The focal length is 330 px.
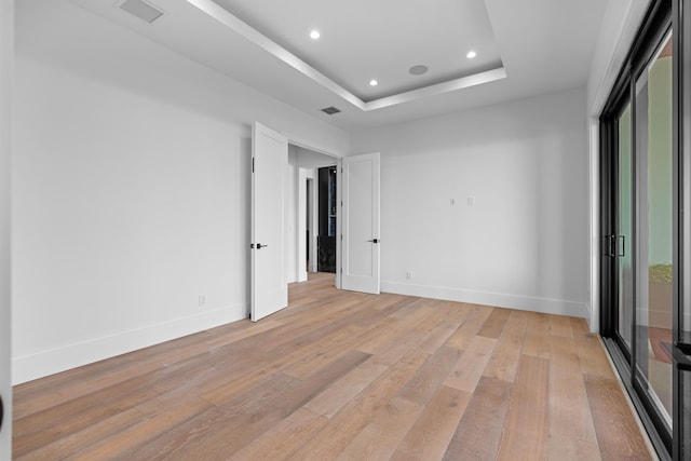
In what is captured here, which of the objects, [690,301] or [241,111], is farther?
[241,111]

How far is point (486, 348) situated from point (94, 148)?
378cm

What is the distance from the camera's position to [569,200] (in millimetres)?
4137

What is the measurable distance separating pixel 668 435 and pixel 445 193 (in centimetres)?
370

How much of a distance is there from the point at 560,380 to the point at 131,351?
348 centimetres

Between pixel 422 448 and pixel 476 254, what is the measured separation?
3.50m

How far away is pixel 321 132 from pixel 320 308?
2731 millimetres

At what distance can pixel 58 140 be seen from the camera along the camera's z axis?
250 centimetres

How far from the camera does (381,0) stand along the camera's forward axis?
2.79 metres

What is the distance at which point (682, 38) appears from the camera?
1.31m

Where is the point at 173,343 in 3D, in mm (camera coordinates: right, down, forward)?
(-1623, 1069, 3135)

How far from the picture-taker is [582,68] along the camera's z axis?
358 cm

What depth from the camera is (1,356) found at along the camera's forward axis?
1.78ft

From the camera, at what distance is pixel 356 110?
15.9 ft

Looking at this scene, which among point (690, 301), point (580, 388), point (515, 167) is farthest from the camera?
point (515, 167)

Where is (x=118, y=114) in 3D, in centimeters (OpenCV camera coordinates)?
(-195, -99, 285)

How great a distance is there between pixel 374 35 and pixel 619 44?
79.0 inches

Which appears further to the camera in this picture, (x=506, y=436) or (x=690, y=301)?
(x=506, y=436)

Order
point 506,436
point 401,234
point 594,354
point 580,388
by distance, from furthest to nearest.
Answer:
1. point 401,234
2. point 594,354
3. point 580,388
4. point 506,436

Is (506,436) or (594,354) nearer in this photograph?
(506,436)

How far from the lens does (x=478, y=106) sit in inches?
185

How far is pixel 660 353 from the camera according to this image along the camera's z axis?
2.00m

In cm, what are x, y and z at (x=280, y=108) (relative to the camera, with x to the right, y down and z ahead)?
(-88, -165, 450)
